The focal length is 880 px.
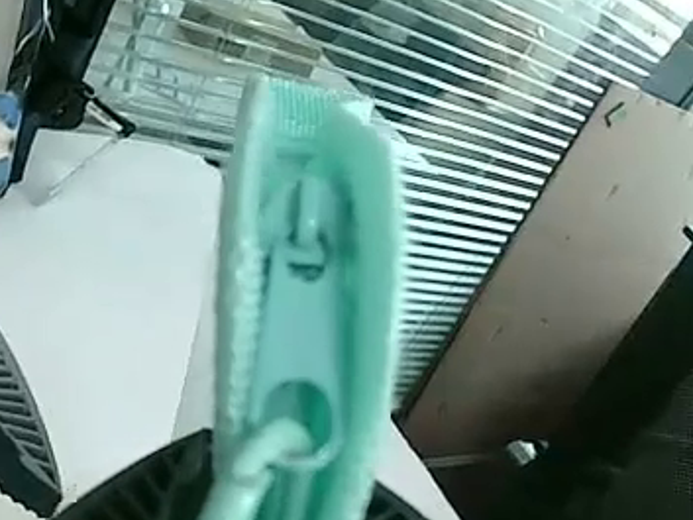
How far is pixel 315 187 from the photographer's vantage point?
105 mm

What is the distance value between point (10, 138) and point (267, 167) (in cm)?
62.4

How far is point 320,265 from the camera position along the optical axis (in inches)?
4.09

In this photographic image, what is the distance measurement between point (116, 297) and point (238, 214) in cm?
58.7

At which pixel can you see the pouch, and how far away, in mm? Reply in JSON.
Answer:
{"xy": [307, 258], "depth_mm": 104}

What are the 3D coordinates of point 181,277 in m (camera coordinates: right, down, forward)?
(-0.138, 0.015, 0.735)

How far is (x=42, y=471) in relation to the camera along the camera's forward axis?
22.8cm

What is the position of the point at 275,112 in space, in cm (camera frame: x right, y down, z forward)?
(-0.8, -1.8, 10.7)

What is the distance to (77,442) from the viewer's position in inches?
20.99

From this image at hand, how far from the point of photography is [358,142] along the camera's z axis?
10.5cm

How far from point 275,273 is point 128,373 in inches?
20.82

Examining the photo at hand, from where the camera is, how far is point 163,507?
0.107 metres

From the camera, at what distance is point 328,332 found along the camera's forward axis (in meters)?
0.103

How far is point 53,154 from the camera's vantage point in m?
0.777
